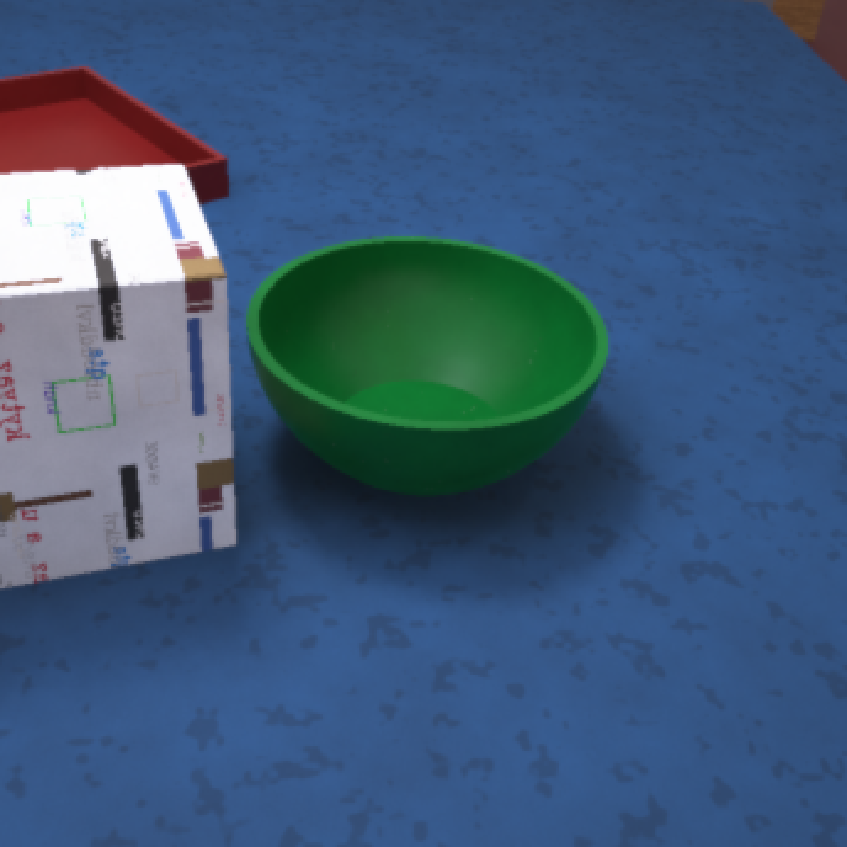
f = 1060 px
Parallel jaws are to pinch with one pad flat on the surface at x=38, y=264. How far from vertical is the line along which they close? 0°
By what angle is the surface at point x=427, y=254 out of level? 81°
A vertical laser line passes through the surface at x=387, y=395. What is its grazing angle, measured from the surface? 89°
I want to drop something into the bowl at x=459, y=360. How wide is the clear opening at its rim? 139 mm
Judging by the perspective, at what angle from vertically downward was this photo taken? 53°
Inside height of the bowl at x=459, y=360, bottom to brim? 58 mm
